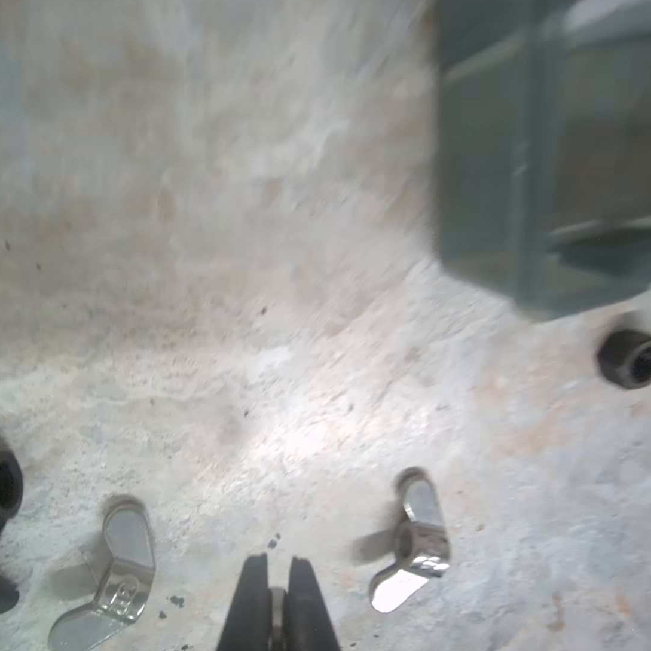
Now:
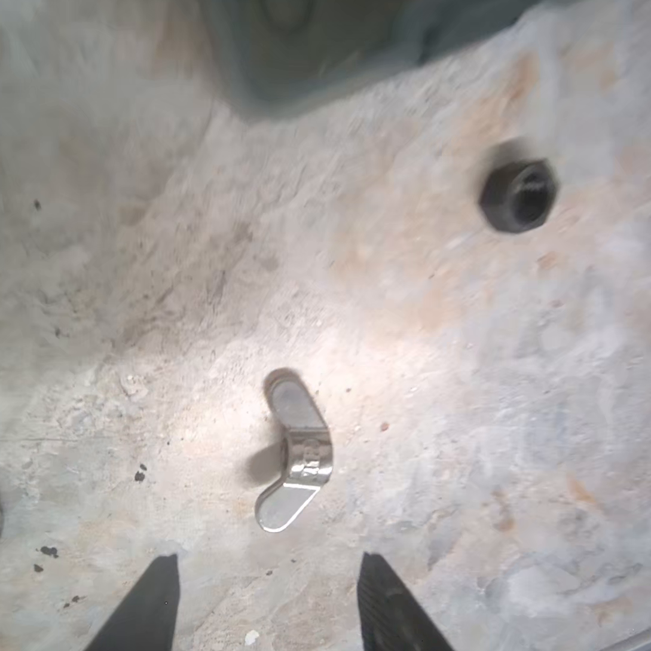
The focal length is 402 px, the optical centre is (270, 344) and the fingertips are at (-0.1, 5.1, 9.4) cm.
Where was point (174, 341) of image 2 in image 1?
[335, 433]
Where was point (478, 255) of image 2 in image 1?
[586, 396]
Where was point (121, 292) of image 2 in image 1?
[305, 388]
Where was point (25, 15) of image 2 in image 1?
[301, 170]
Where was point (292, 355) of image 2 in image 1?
[424, 458]
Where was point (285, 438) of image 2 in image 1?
[406, 529]
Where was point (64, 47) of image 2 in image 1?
[322, 198]
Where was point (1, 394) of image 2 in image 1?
[184, 459]
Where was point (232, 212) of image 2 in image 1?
[409, 337]
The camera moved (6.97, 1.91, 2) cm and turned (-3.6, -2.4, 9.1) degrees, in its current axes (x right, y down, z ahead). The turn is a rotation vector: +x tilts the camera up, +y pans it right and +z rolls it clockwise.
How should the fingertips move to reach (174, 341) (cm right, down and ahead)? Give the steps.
Same point in image 1: (335, 433)
Lens distortion: small
Corrected for the turn = (335, 433) rotated by (3.6, 2.4, -9.1) degrees = (363, 395)
Shift in x = 363 - 174 = 189 px
Pixels from centre = 363 - 270 = 93 px
Depth = (focal length * move right - pixels from centre * move ahead) / shift = (402 * 6.97 - 93 * 2) / 189 = (2801.94 - 186) / 189 = 2615.94 / 189 = 13.8 cm
Right of the camera = (x - centre x) * depth / focal length = (174 - 270) * 13.8 / 402 = -3.3 cm
Down from the camera = (y - centre y) * depth / focal length = (341 - 344) * 13.8 / 402 = -0.1 cm
Offset = (right, down, depth) - fingertips = (-3.3, -0.1, 13.8) - (-0.1, 5.1, 9.4) = (-3.2, -5.2, 4.4) cm
If I closed now, would that point be between the fingertips? no
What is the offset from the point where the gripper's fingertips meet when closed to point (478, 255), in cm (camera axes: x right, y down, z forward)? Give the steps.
Same point in image 1: (586, 396)
Lens distortion: small
Corrected for the turn = (586, 396) rotated by (3.6, 2.4, -9.1) degrees = (616, 318)
Shift in x = 616 - 478 = 138 px
Pixels from centre = 616 - 270 = 346 px
Depth = (focal length * move right - pixels from centre * move ahead) / shift = (402 * 6.97 - 346 * 2) / 138 = (2801.94 - 692) / 138 = 2109.94 / 138 = 15.3 cm
Right of the camera ≈ 7.9 cm
Down from the camera ≈ -3.2 cm
Offset = (right, down, depth) - fingertips = (7.9, -3.2, 15.3) - (-0.1, 5.1, 9.4) = (8.0, -8.3, 5.9) cm
If I closed now, would that point be between the fingertips? no
